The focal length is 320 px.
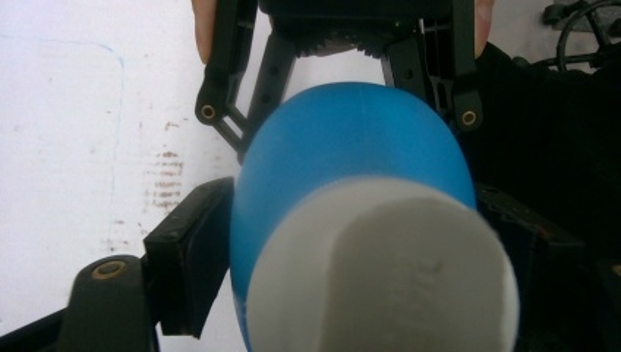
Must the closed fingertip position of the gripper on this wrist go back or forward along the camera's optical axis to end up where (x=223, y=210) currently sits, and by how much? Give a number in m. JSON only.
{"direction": "back", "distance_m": 0.021}

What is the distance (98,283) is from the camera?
6.4cm

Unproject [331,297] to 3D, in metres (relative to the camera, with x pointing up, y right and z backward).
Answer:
(-0.020, 0.003, -0.052)

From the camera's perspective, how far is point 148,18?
1.181 feet

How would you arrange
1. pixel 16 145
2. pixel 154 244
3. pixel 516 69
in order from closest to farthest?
pixel 154 244
pixel 16 145
pixel 516 69

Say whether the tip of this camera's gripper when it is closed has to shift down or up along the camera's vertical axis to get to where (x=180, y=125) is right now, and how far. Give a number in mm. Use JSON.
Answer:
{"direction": "up", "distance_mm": 65}

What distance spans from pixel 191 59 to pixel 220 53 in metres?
0.259

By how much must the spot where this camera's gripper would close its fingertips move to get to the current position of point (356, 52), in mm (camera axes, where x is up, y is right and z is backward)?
(150, 43, -251)

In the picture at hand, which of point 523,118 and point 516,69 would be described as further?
point 516,69

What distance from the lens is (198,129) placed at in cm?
36.0

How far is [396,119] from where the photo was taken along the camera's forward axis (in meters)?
0.075

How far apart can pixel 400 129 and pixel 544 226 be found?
4.0 centimetres

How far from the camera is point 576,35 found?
1020mm

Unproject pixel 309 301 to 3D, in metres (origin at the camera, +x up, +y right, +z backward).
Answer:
(-0.021, 0.000, -0.053)

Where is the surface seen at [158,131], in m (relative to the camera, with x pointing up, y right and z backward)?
(0.051, -0.172, -0.359)

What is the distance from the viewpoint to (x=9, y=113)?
1.164 feet

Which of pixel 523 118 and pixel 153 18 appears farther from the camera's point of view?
pixel 523 118

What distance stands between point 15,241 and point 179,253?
0.419 m

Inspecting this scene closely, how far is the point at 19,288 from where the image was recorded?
1.162 ft

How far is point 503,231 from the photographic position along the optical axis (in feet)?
0.253

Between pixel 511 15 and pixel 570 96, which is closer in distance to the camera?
pixel 570 96

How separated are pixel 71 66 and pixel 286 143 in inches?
15.96

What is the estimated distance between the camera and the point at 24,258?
0.354 metres

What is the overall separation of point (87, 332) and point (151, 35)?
38.7 cm

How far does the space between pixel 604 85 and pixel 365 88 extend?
43.9 centimetres

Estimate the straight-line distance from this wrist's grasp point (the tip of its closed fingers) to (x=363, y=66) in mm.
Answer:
290

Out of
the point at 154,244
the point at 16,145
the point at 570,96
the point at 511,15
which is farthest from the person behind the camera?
the point at 511,15
